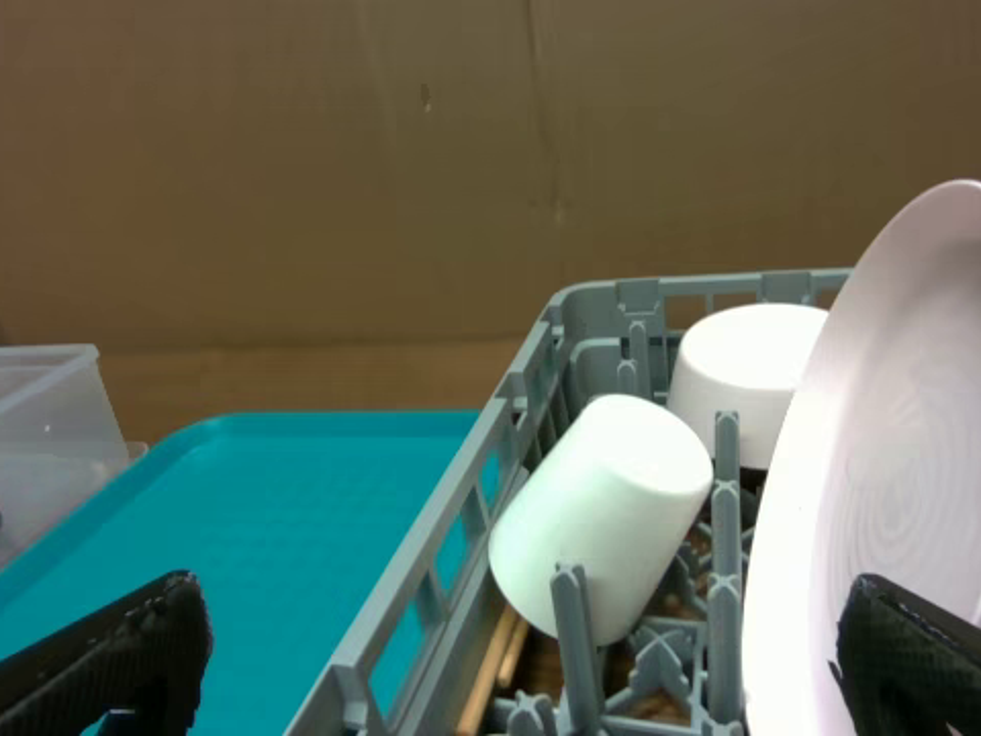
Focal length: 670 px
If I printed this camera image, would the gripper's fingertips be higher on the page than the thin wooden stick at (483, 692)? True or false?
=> True
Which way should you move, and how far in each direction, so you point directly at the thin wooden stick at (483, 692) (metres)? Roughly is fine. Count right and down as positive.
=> [-0.02, 0.16]
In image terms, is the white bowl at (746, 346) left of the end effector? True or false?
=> False
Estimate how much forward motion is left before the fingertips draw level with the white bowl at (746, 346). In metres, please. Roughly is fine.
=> 0.25
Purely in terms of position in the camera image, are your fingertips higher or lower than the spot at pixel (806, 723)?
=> Higher
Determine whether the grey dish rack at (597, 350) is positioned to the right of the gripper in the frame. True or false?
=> True
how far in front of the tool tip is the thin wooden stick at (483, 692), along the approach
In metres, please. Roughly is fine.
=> 0.11
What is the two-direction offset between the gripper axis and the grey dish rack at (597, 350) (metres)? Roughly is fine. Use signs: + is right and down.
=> [0.05, 0.12]
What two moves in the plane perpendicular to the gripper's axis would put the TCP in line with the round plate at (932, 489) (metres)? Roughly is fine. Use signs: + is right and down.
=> [0.13, 0.05]
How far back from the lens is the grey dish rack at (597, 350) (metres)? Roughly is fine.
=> 0.47
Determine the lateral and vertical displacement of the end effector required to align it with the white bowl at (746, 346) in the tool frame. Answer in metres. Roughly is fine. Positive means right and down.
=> [0.12, 0.07]
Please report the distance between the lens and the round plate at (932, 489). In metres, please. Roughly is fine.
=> 0.21
